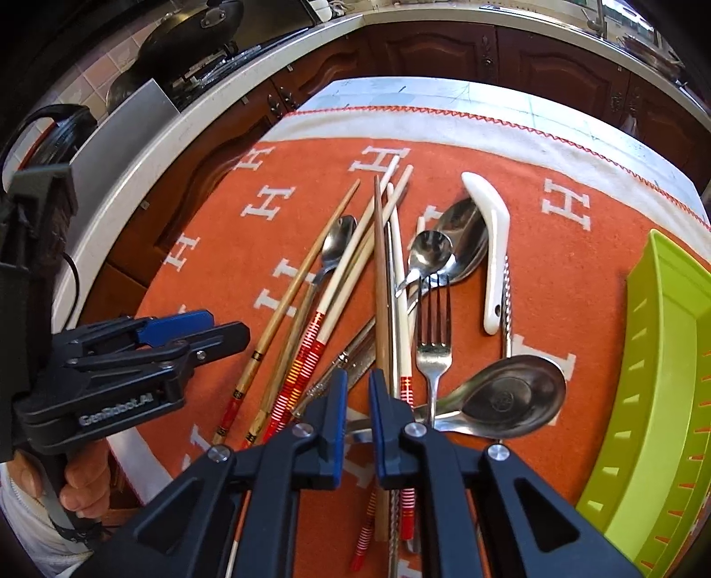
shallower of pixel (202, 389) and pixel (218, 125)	pixel (202, 389)
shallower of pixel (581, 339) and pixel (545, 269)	pixel (581, 339)
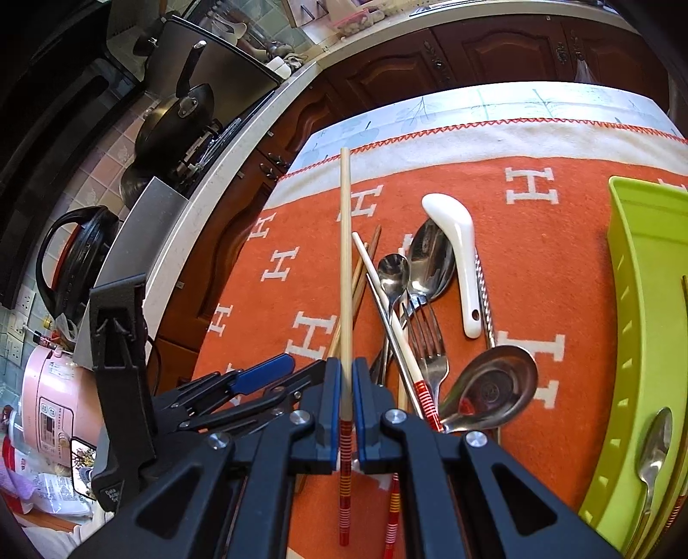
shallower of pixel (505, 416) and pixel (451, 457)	pixel (451, 457)
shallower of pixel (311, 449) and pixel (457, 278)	pixel (311, 449)
